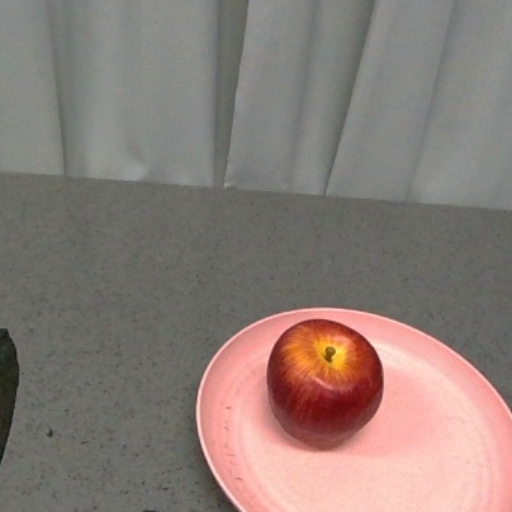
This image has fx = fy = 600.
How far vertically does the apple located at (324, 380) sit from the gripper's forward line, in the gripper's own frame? Jog 20.4 centimeters down.
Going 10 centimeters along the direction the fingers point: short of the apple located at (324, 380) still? yes
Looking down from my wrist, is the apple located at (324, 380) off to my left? no
